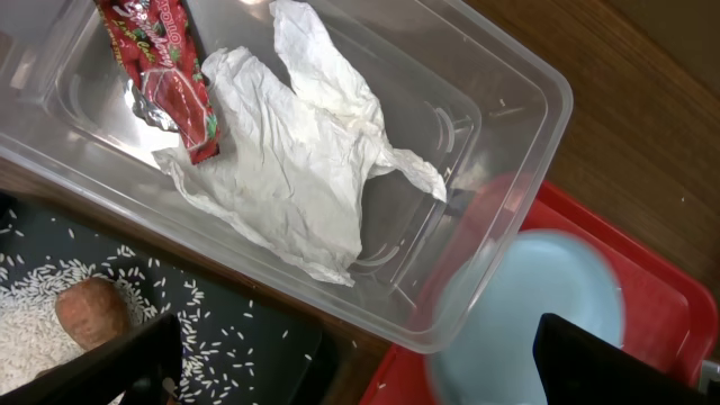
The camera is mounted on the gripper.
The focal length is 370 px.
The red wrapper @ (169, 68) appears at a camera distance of 25.3cm.
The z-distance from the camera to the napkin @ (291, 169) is 27.4cm.
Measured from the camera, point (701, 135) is 36.5cm away.
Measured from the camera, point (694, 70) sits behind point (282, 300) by 6.4cm.
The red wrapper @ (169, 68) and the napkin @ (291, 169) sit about 10.9cm from each other.
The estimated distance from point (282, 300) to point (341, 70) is 18.8cm.
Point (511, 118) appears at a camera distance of 26.1cm.
